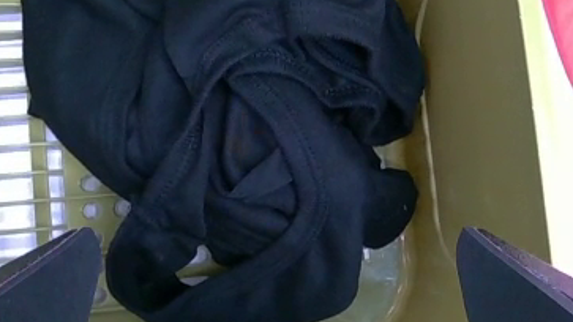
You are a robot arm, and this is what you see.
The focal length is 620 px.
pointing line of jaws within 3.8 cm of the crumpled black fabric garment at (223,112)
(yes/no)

No

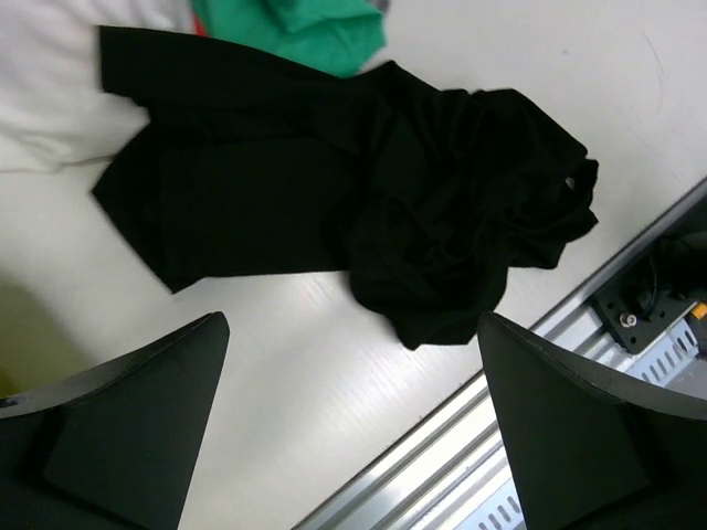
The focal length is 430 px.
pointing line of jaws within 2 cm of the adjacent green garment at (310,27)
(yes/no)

No

